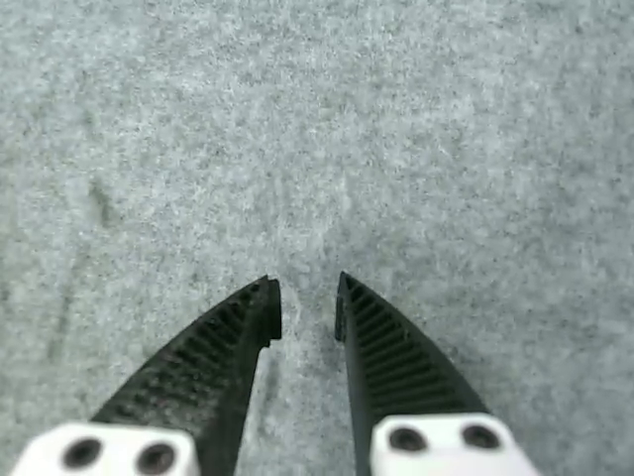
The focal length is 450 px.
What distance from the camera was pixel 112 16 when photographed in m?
0.170

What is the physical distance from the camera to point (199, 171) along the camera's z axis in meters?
0.156

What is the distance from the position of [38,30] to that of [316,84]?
0.112m

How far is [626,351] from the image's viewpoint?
0.134m

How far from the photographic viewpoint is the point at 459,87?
149mm

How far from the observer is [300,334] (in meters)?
0.144

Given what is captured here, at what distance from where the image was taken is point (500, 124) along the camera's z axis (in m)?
0.146

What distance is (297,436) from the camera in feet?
0.461

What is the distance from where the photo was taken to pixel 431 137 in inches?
5.82

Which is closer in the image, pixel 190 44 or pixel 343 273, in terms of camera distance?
pixel 343 273

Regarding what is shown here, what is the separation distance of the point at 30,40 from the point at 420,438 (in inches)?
7.59

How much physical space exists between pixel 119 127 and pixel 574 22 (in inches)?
6.25

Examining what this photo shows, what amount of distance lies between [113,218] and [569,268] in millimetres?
150

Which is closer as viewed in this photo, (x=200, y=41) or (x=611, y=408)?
(x=611, y=408)

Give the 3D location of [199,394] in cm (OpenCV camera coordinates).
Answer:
(-2.2, 3.1, 8.7)

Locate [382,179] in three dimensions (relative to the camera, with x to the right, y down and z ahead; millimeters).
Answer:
(24, -17, 148)

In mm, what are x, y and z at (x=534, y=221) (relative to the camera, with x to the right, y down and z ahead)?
(69, -3, 141)

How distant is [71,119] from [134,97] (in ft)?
0.081

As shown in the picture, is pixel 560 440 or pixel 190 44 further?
pixel 190 44

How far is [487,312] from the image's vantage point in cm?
13.9

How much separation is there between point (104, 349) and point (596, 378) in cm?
15.5
